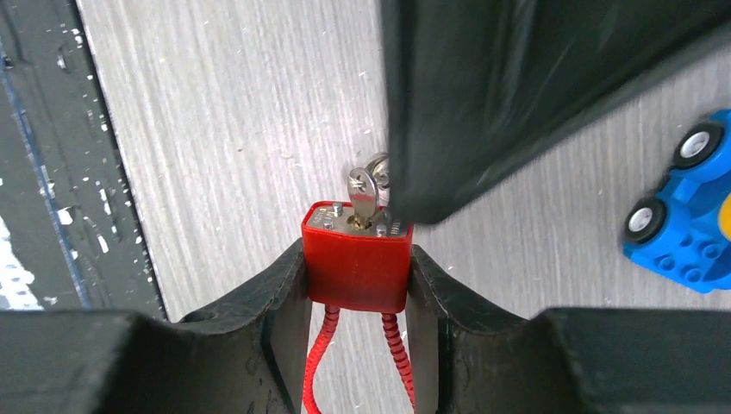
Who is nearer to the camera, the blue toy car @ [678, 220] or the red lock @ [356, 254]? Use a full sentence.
In the comparison between the blue toy car @ [678, 220] and the red lock @ [356, 254], the closer to the camera is the red lock.

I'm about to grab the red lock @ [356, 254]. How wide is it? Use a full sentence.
The red lock @ [356, 254] measures 1.3 inches across.

